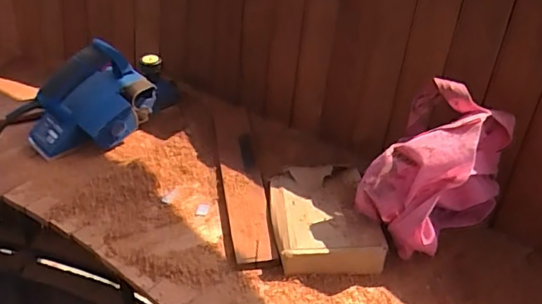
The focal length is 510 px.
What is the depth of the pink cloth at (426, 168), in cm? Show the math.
Edge pixels: (502, 110), (402, 258)
Real size: about 22.6 cm
Apparent size = sqrt((502 - 402)^2 + (258 - 110)^2) = 179 px
Distance from the camera = focal length * real size / apparent size = 510 * 22.6 / 179 = 64.4 cm
